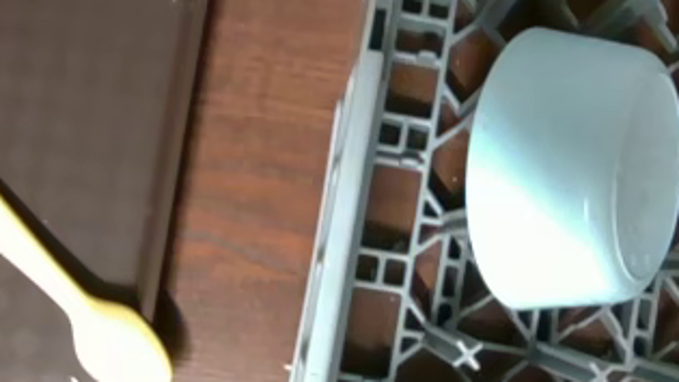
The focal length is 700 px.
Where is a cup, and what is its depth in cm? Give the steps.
Pixel: (576, 145)
Edges: (562, 305), (587, 37)
Span in pixels = sqrt((587 - 562)**2 + (305 - 37)**2) = 269 px
True span ~ 10.1 cm
Distance = focal length * true span / span in pixels = 700 * 10.1 / 269 = 26.3 cm
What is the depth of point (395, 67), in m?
0.350
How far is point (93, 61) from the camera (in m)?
0.347
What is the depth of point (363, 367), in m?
0.343
